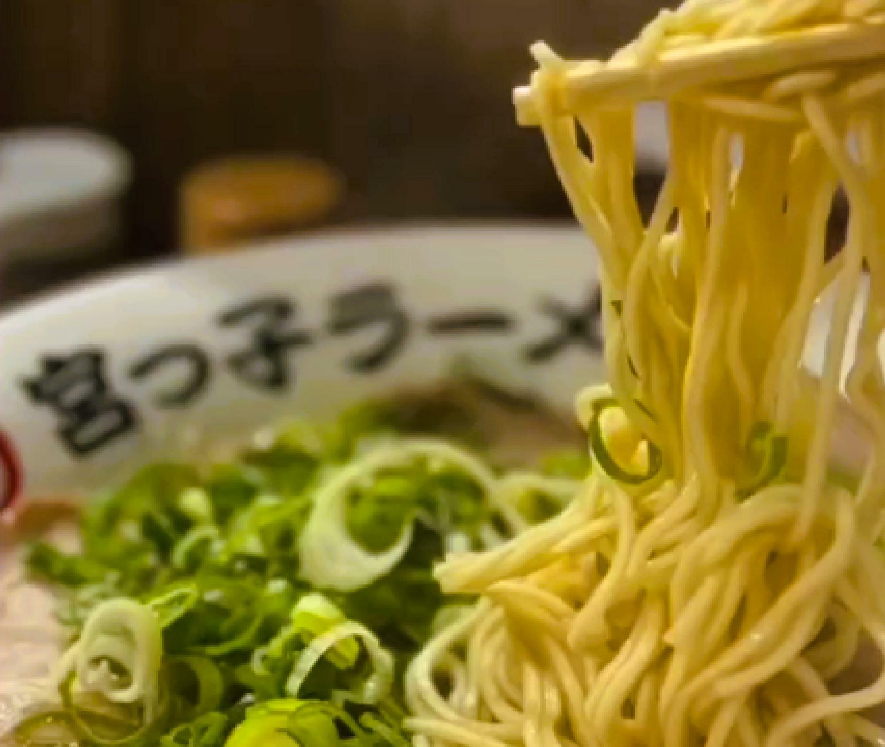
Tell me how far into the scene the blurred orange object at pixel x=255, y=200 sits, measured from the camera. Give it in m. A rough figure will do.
It's roughly 0.79 m from the lens.
